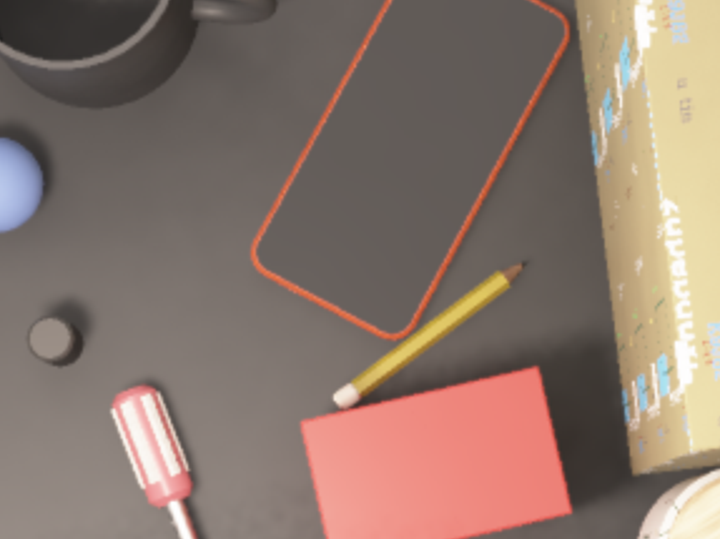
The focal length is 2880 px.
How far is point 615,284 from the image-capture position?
1188 mm

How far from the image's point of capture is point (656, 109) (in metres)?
0.931

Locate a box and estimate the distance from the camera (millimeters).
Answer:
[435,467], 1145 millimeters

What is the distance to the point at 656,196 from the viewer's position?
0.945m

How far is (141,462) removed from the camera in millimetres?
1210

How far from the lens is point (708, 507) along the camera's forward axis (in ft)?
3.523

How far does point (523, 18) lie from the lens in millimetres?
1233

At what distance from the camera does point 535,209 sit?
4.045 ft

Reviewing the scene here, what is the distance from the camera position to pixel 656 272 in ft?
3.212
